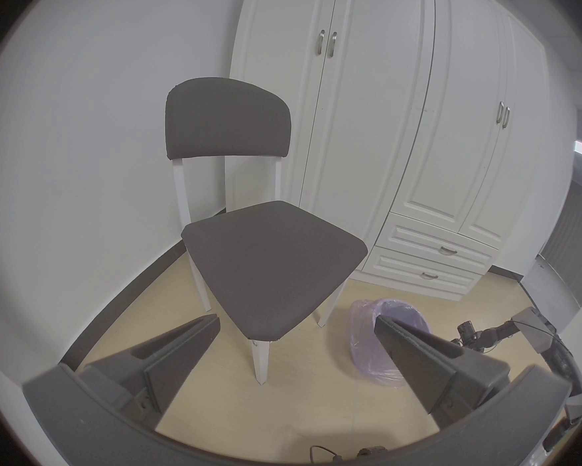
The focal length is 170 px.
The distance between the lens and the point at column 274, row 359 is 534 millimetres.
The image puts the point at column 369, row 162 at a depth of 615 millimetres.
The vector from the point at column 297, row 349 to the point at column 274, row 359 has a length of 97 millimetres.
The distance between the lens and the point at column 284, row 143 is 535 millimetres.
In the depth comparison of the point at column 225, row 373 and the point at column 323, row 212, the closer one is the point at column 225, row 373.
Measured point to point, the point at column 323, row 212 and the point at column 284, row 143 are 360 millimetres apart.
